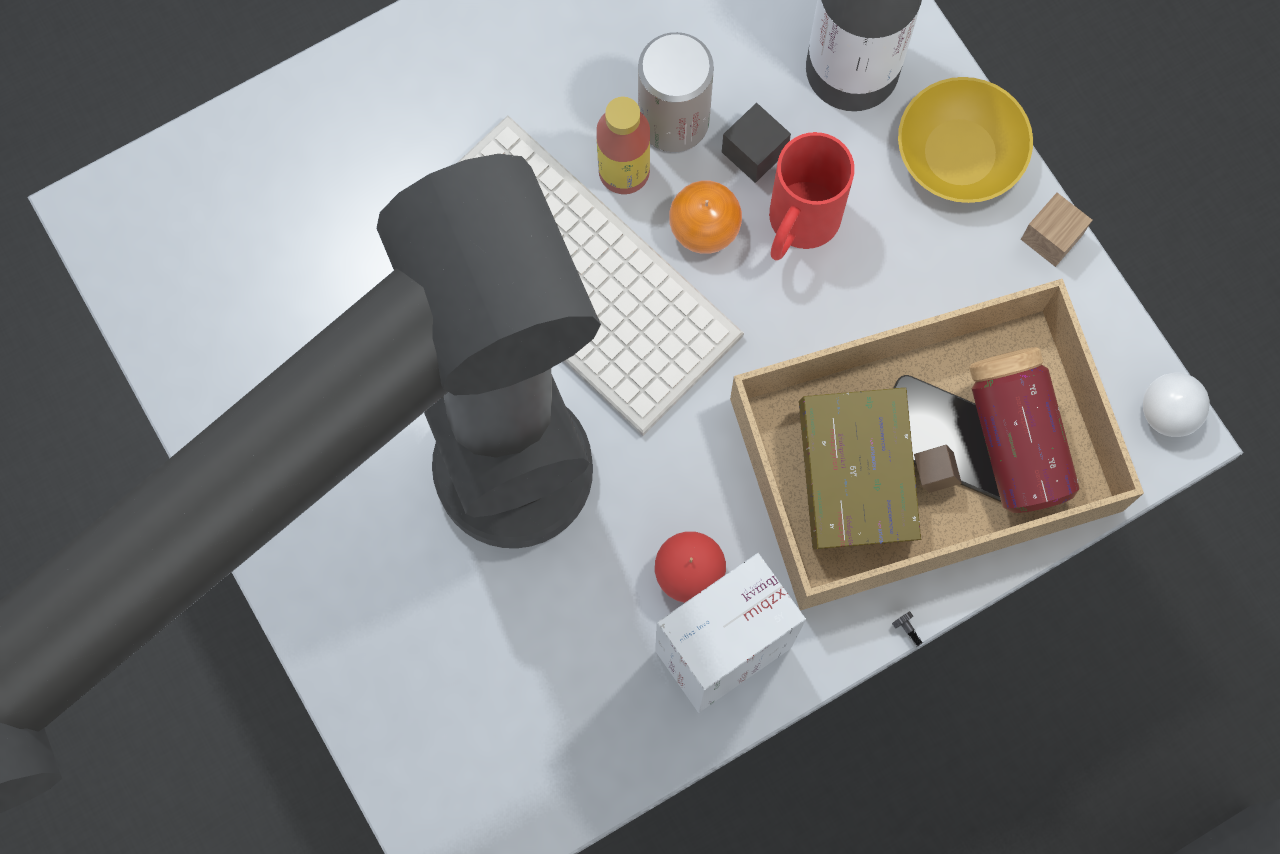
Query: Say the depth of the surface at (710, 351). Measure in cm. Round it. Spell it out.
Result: One hundred seventy-seven centimetres
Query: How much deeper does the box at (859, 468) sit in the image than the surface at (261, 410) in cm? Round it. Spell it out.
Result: Forty-six centimetres
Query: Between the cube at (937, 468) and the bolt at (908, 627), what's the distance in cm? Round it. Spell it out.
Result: Fourteen centimetres
